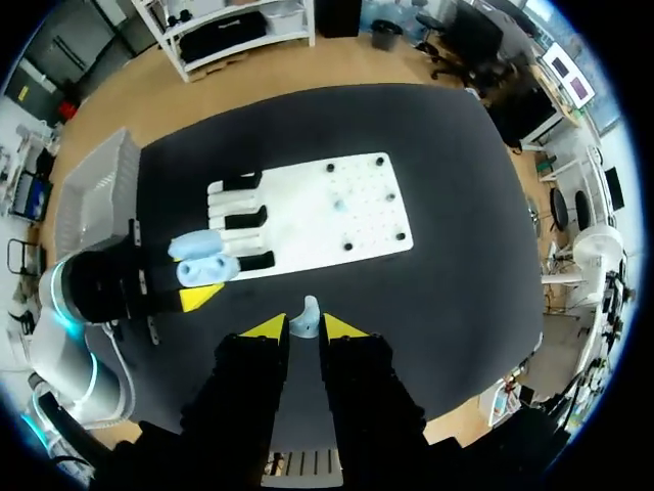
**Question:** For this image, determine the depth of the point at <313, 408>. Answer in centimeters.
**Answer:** Approximately 26.8 centimeters.

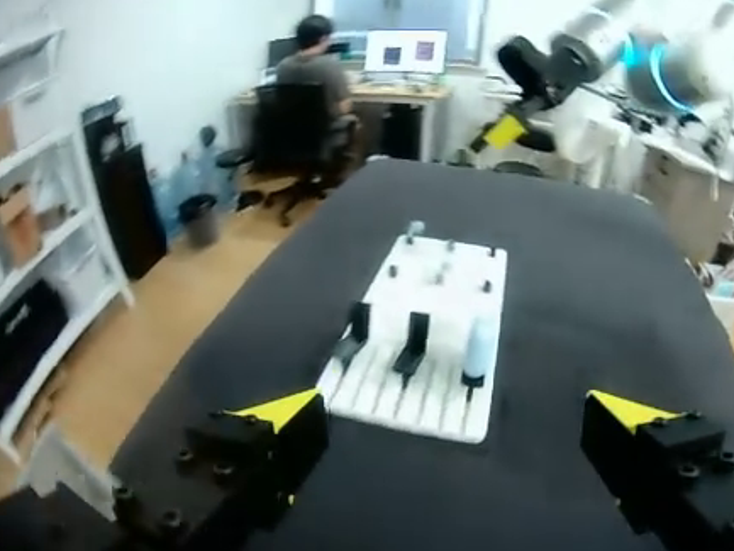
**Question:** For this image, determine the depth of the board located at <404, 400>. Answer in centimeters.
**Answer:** Approximately 29.9 centimeters.

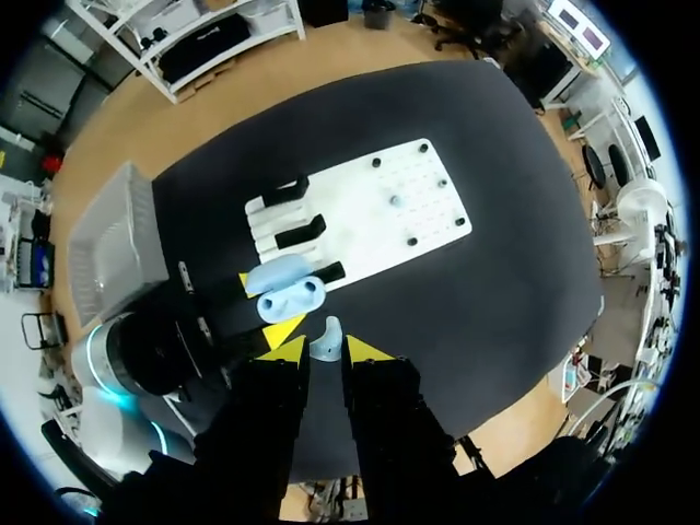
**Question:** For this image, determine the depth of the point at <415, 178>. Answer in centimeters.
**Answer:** Approximately 30.3 centimeters.

